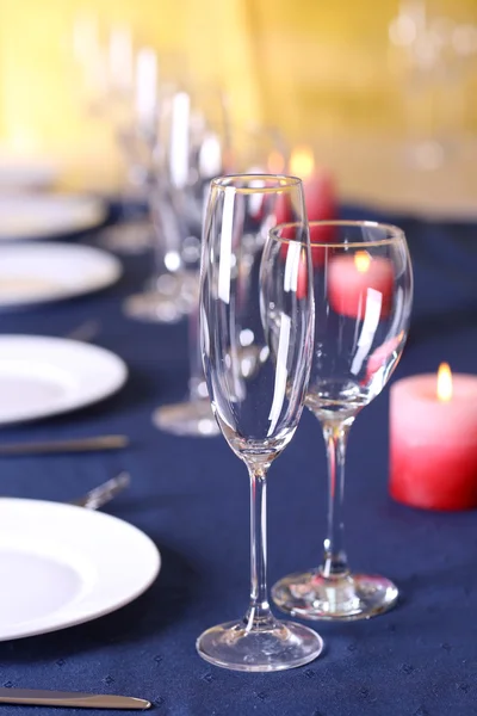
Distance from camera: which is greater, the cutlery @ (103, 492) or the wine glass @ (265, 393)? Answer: the cutlery
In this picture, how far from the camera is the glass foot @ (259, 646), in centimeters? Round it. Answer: about 88 cm
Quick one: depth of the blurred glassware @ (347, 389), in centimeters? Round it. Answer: about 93 cm
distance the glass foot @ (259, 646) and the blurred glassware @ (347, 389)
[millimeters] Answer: about 137 mm
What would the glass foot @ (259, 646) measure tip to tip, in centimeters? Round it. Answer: about 6 cm
